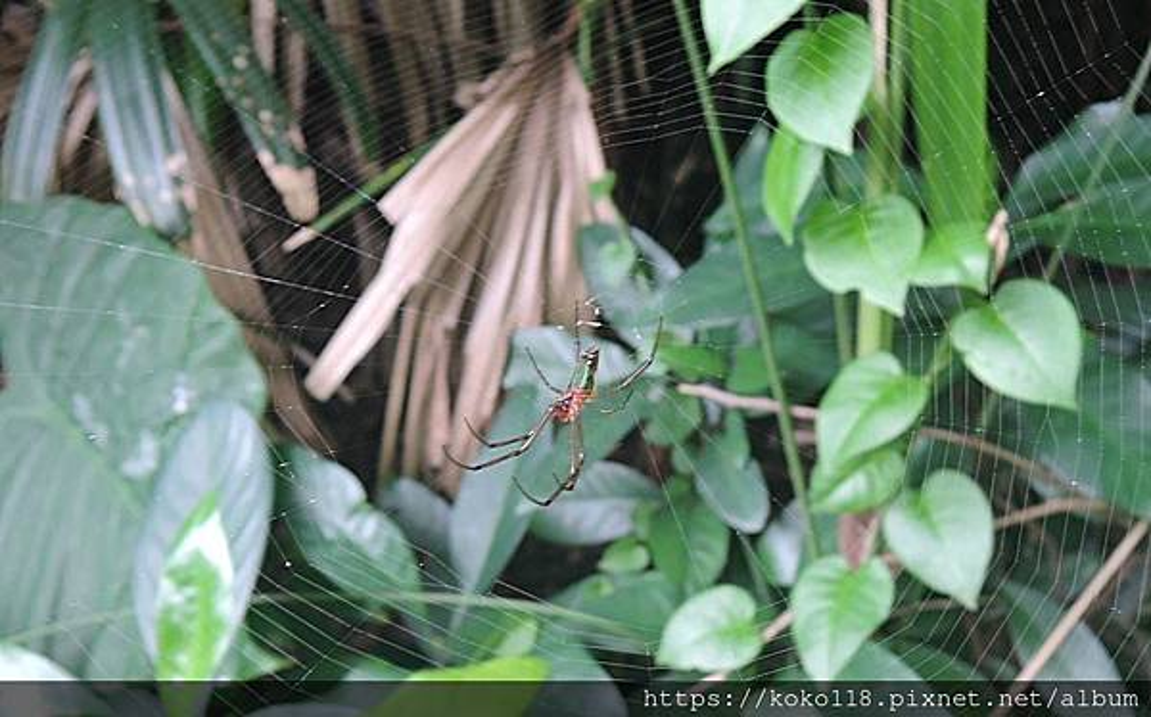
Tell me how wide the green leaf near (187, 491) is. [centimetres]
About 7.8 cm.
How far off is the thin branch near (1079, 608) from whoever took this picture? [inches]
About 47.8 in.
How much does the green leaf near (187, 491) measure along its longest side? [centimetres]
About 17.9 cm.
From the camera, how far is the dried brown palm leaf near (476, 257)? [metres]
About 1.371 m.
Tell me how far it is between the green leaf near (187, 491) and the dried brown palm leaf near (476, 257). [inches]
About 11.6 in.
